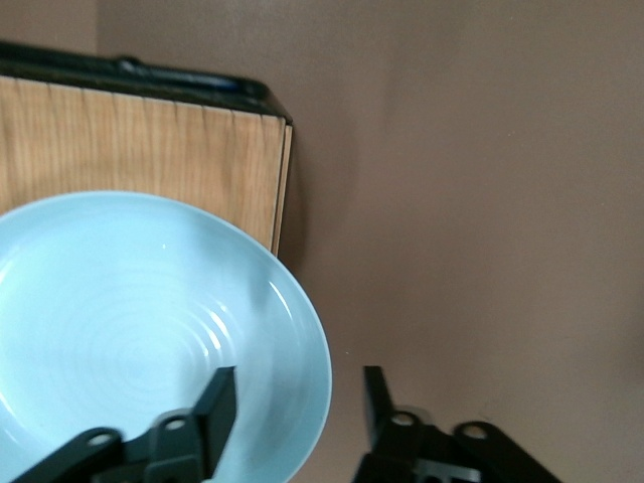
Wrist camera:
teleop check: sideways distance from claw to the plate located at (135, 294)?
Answer:
0.080 metres left
Which direction, up or down in its own view, must the hand go to point right at the plate?
Answer:
up
Robot self-check: advance 0.06 metres in gripper direction; still short of the plate?
Answer:
no
